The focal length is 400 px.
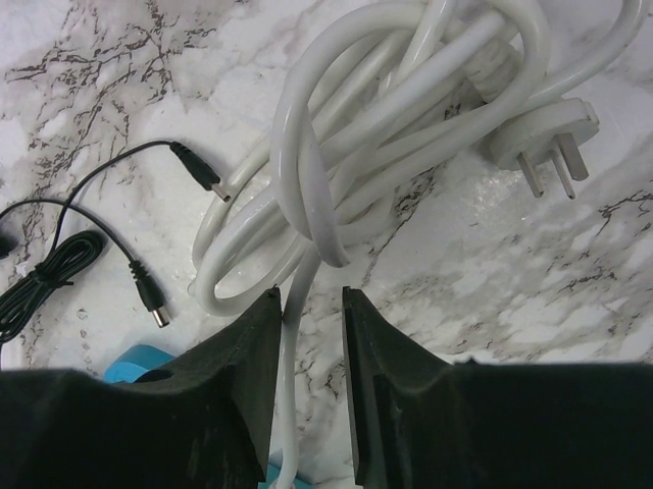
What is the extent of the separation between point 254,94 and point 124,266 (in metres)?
0.11

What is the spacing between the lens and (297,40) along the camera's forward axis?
0.514 feet

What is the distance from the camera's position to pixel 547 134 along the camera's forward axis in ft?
0.41

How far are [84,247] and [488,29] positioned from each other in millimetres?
186

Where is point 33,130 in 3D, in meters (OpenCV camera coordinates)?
(-0.136, -0.054, 0.181)

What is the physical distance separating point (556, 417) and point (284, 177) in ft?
0.30

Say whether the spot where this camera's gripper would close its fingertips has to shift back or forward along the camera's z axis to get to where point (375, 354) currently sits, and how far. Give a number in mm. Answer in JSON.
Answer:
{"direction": "back", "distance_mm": 63}

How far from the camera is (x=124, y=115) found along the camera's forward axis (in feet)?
0.57

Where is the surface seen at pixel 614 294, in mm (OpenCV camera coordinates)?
(123, 21, 171)

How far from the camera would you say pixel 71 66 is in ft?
0.56

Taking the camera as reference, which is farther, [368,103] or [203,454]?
[368,103]

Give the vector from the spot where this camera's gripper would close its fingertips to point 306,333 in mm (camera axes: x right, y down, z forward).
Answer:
(-5, 23, 46)

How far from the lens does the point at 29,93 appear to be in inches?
6.94

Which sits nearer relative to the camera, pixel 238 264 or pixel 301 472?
pixel 238 264

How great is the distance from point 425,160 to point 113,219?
5.77 inches

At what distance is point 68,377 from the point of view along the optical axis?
36 mm

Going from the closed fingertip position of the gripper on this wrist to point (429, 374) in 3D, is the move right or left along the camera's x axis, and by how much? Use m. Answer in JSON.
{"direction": "right", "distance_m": 0.024}

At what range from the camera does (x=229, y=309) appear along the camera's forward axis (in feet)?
0.54

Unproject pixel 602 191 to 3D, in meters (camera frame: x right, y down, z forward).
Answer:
(0.110, -0.023, 0.159)

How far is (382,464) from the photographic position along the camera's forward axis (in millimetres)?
66

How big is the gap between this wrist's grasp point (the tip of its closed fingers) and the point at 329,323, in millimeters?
47

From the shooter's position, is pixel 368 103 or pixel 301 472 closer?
pixel 368 103

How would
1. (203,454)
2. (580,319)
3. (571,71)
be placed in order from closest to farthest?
(203,454) → (571,71) → (580,319)

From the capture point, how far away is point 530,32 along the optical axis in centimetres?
10.5

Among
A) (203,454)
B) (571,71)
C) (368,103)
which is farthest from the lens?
(368,103)

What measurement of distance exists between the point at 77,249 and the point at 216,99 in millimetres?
96

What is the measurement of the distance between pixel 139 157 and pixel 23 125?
5.7cm
